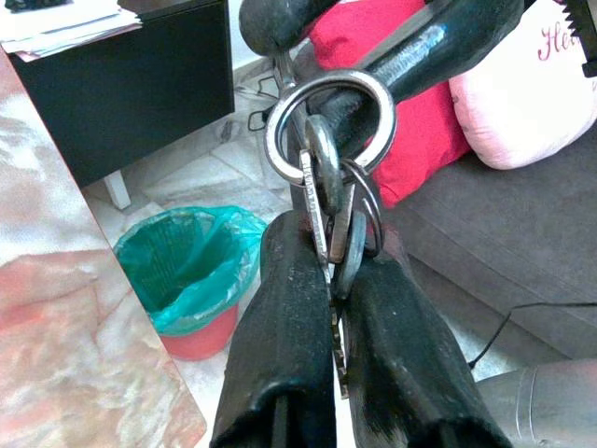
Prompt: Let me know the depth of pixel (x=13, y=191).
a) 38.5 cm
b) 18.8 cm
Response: b

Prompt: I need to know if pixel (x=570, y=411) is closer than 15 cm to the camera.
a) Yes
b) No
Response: b

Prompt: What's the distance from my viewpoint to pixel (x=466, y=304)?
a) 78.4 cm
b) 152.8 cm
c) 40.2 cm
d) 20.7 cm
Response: a

